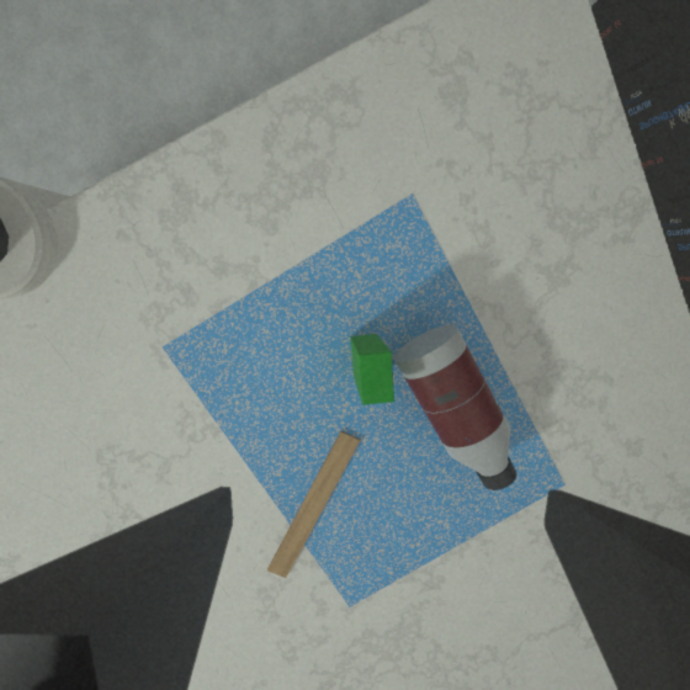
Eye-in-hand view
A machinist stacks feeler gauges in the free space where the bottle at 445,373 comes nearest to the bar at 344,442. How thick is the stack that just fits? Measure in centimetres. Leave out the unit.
6.2
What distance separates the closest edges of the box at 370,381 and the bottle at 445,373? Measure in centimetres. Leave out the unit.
0.9
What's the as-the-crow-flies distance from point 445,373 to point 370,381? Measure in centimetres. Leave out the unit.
5.9
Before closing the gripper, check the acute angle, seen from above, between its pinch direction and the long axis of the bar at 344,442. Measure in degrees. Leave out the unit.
63
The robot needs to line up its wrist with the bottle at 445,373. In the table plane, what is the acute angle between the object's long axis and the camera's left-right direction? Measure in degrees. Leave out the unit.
59
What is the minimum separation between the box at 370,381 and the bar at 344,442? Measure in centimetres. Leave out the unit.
4.9
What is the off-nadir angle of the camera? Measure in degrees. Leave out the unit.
12
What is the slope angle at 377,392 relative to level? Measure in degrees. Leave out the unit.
0
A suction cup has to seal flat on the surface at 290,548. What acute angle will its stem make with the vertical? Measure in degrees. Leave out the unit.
0
